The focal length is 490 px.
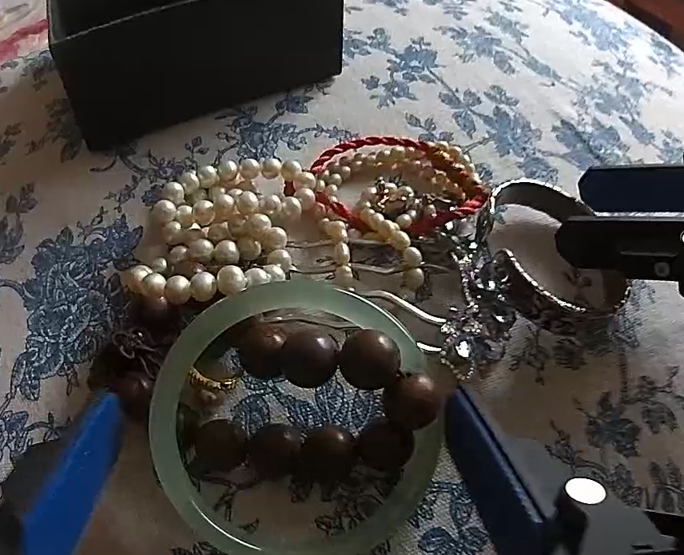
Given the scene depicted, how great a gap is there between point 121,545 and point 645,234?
172 millimetres

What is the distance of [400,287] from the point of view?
0.156 metres

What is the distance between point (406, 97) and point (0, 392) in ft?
0.685

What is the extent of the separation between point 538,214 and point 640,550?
14.1cm

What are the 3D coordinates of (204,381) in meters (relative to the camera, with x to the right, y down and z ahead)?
(-0.036, 0.028, 0.124)

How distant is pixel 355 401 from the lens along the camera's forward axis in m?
0.134

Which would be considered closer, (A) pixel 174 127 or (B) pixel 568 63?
(A) pixel 174 127

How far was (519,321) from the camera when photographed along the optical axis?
0.151 metres

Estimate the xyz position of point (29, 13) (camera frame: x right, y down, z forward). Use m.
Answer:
(-0.806, -0.701, 0.965)

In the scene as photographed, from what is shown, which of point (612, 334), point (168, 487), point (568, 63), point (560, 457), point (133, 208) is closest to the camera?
point (168, 487)

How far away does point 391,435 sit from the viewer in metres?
0.113

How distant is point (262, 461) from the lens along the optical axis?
0.376 ft

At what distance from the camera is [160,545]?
106 mm

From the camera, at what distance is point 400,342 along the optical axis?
4.73 inches

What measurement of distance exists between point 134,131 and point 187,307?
0.354ft

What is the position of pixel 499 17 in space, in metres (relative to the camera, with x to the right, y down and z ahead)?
(0.112, -0.175, 0.291)

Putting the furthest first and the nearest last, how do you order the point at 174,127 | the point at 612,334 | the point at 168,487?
the point at 174,127
the point at 612,334
the point at 168,487

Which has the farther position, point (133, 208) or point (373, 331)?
point (133, 208)

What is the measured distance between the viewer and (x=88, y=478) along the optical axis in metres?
0.084

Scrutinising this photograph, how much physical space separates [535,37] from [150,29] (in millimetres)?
239

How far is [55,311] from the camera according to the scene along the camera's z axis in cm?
14.5

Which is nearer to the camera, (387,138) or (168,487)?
(168,487)

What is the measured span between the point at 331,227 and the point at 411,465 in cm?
7.9
